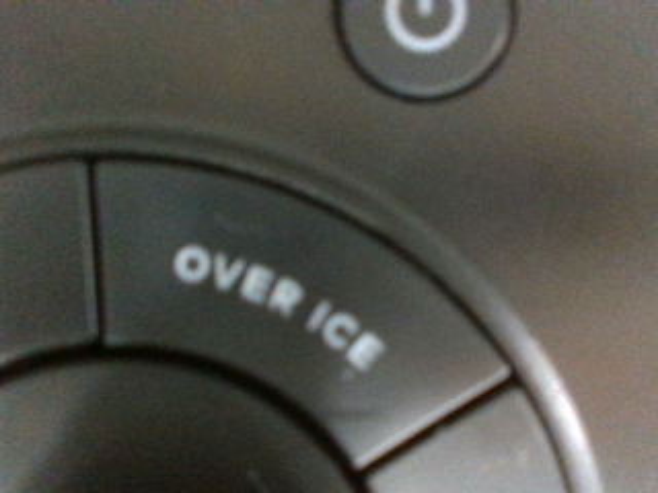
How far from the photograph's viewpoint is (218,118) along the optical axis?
4.4cm

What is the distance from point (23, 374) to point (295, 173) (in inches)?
0.92

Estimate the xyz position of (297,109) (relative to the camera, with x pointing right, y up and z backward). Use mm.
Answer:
(-3, 10, -44)

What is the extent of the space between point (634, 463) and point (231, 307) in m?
0.031

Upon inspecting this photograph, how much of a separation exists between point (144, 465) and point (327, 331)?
0.052 ft

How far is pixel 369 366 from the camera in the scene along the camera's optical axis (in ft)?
0.145

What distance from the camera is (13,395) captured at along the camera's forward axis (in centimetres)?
4.4

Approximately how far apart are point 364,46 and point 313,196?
11mm

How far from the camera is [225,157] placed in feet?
0.144

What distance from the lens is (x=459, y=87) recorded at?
4.4 centimetres

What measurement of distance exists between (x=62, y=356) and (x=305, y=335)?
1.7 centimetres

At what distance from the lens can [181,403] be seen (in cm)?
4.4

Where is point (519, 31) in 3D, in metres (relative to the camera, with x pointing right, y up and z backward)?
(0.013, 0.015, -0.045)

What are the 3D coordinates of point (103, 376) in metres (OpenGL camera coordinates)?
(-0.016, -0.009, -0.044)

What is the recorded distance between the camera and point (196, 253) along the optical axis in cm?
4.4

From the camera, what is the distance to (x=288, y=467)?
0.145 feet

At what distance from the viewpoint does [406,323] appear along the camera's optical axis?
0.145 feet
